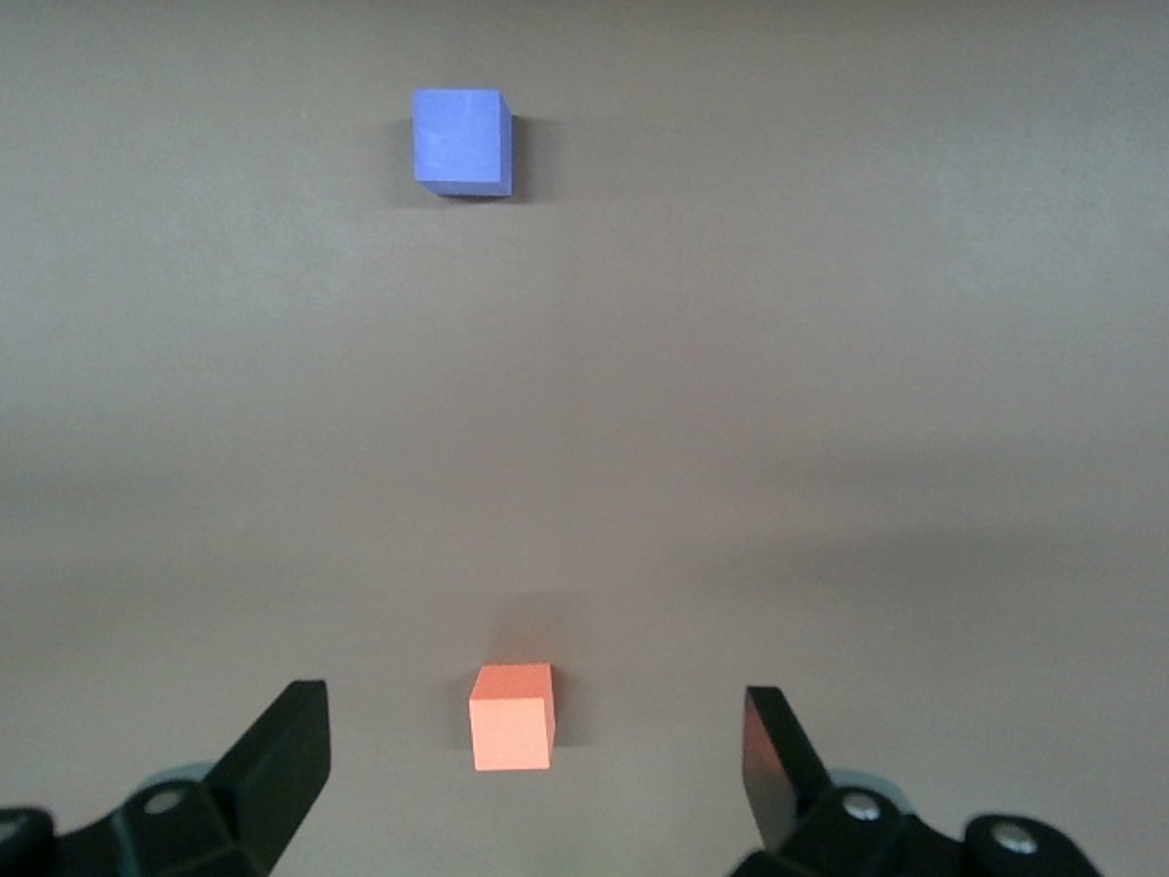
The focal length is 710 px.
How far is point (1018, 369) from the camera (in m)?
0.555
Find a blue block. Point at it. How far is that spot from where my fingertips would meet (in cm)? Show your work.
Where the fingertips would meet: pixel (542, 698), depth: about 16.4 cm
Blue block: pixel (461, 123), depth: about 47.4 cm
Forward = object depth - fingertip depth = 47.4 - 16.4 = 31.0 cm
Right of the fingertips: about -7.5 cm
Down from the fingertips: about -27.4 cm
Distance = sqrt(forward^2 + right^2 + down^2) = sqrt(31.0^2 + (-7.5)^2 + (-27.4)^2) = 42.0 cm
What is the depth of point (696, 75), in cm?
52.1
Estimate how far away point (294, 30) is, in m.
0.521
